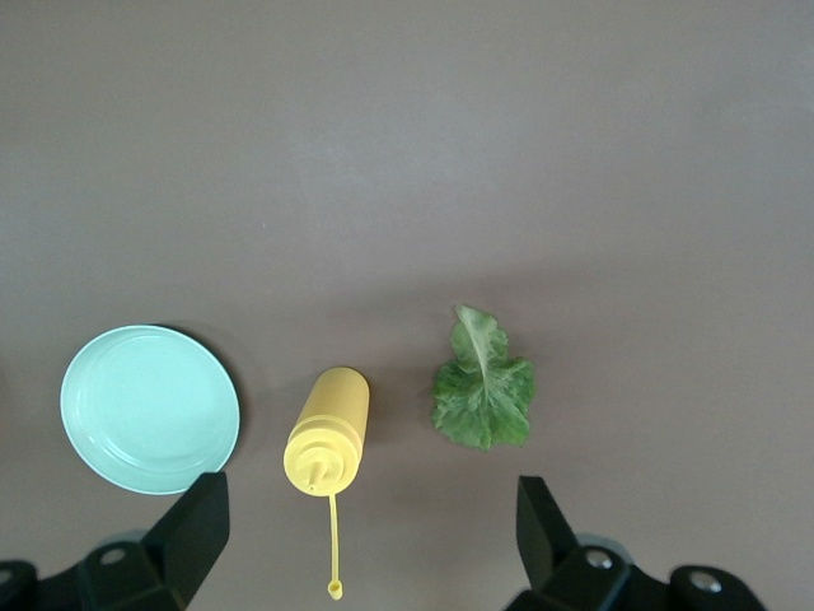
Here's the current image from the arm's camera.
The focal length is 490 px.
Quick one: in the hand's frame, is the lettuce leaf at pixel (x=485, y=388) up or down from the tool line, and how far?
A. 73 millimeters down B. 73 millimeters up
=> A
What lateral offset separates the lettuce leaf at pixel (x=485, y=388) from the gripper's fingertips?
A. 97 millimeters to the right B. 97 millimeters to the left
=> A
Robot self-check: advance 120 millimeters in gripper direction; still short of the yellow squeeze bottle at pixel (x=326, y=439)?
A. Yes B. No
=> A
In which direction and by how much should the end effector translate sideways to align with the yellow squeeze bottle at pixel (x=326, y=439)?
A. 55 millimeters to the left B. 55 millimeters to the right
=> A
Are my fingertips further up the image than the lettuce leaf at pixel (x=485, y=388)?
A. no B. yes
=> A
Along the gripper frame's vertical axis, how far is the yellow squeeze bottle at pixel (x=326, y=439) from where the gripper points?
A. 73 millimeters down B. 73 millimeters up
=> A
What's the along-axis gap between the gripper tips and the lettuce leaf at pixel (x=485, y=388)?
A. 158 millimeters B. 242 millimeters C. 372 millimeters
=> C
